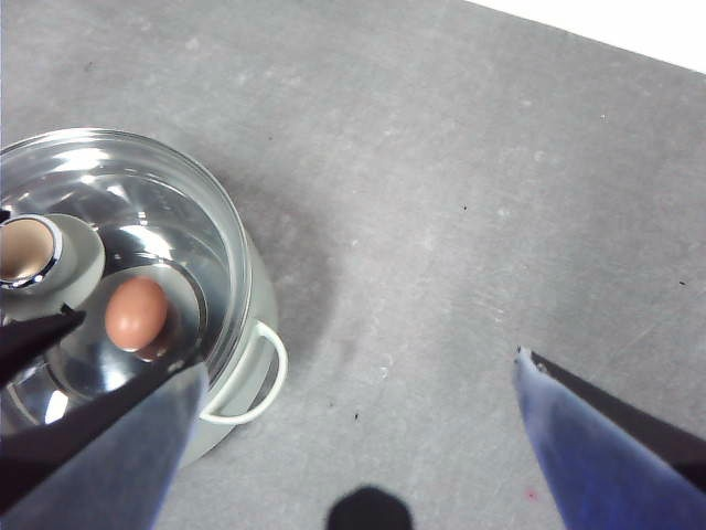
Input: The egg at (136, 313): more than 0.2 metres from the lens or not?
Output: yes
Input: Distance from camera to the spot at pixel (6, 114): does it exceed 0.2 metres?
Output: yes
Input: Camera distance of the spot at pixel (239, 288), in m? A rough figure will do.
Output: 0.34
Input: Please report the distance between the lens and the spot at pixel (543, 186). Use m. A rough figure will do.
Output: 0.53
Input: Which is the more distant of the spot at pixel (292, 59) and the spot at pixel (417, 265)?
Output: spot at pixel (292, 59)
